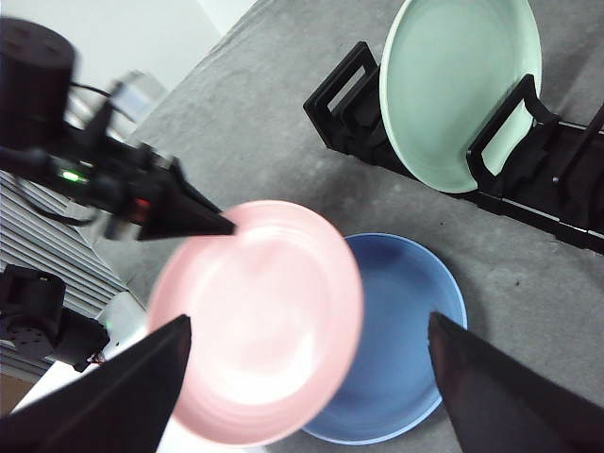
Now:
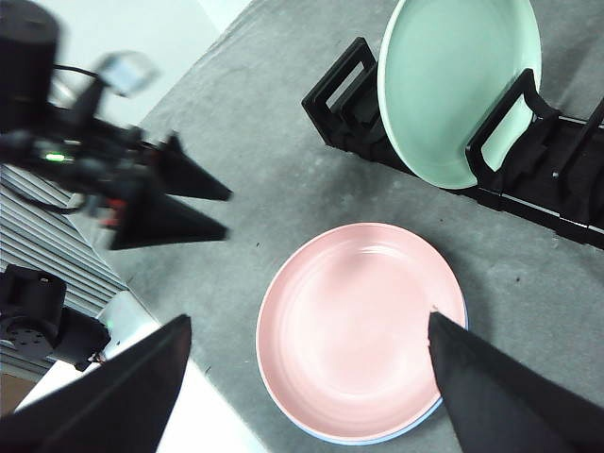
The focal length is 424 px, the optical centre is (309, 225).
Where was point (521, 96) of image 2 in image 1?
[521, 102]
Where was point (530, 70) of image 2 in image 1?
[531, 75]
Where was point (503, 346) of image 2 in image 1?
[503, 349]
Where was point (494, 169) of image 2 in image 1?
[495, 173]
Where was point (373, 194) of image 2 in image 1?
[373, 198]
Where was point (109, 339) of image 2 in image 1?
[109, 340]
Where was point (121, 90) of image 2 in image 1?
moved
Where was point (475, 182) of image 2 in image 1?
[475, 186]
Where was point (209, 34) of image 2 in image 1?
[210, 37]
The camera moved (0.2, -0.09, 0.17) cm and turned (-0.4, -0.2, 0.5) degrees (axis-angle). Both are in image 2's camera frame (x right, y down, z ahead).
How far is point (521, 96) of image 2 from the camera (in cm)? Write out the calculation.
Same point in image 1: (521, 102)
Lens distortion: small
With the camera's turn undone = (521, 102) rotated by (0.4, 0.2, -0.5) degrees = (522, 97)
Parallax in x = 522 − 521 = 1 px, too small to triangulate
Estimated depth ≈ 42.0 cm
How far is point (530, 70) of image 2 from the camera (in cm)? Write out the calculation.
Same point in image 1: (531, 75)
Lens distortion: small
With the camera's turn undone = (531, 75) rotated by (0.4, 0.2, -0.5) degrees = (532, 69)
Parallax in x = 532 − 530 = 2 px, too small to triangulate
Estimated depth ≈ 39.6 cm
